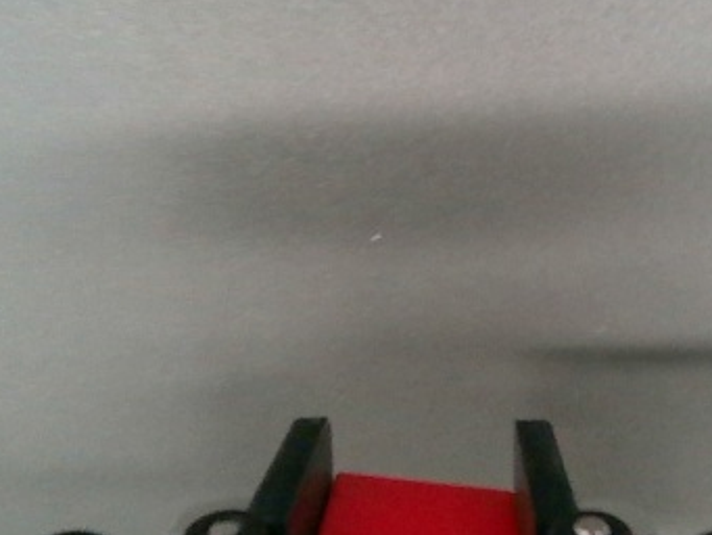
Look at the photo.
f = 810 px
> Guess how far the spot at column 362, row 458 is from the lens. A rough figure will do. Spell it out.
Twenty-two centimetres
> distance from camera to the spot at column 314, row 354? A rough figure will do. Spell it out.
Twenty-one centimetres
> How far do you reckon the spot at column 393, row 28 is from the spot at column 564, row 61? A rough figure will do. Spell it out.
Four centimetres
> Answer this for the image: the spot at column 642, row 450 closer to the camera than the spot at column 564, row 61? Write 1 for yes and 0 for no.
0
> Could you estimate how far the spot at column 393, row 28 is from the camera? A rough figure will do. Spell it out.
Eighteen centimetres
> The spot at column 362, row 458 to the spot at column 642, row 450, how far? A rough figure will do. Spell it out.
Seven centimetres
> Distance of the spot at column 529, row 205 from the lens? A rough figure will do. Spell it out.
Eighteen centimetres
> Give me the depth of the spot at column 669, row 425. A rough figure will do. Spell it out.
Nineteen centimetres
